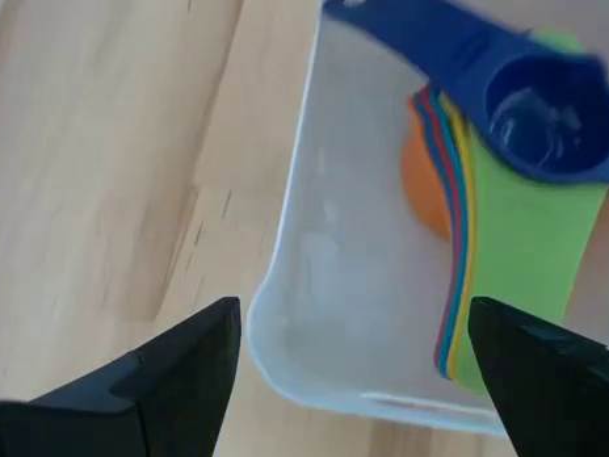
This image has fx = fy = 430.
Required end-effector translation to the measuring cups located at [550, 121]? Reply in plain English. To get to the measuring cups located at [550, 121]: 8.1 centimetres to the right, 4.1 centimetres up and 7.8 centimetres forward.
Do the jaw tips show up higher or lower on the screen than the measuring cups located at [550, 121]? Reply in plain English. In the image, the jaw tips appear lower than the measuring cups located at [550, 121].
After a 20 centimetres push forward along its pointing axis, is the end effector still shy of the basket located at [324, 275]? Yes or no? No.
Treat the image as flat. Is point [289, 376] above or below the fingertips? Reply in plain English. In the image, point [289, 376] is below the fingertips.
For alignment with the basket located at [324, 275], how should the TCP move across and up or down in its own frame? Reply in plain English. In the tool frame, pointing the fingers straight at the basket located at [324, 275] calls for a shift of 0.9 centimetres to the left and 3.8 centimetres down.
